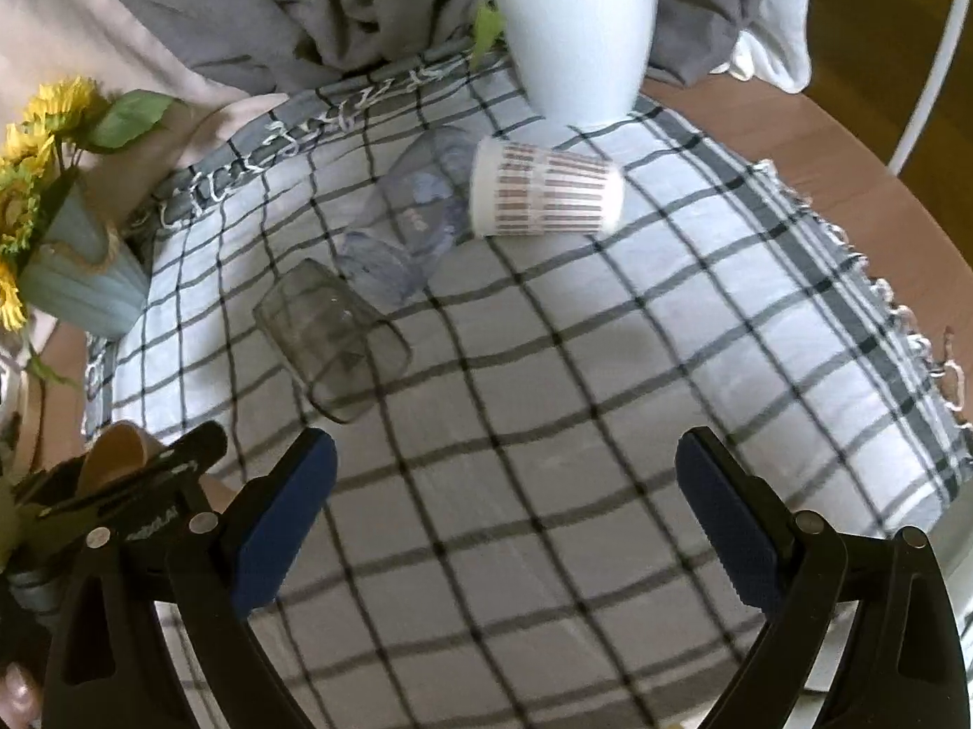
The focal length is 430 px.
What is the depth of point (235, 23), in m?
0.29
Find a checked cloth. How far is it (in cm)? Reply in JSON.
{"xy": [505, 566], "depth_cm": 20.1}
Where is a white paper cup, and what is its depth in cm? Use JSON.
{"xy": [524, 187], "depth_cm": 26.0}
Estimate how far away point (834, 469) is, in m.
0.19
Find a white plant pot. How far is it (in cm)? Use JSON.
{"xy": [578, 33], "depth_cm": 27.4}
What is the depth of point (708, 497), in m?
0.09
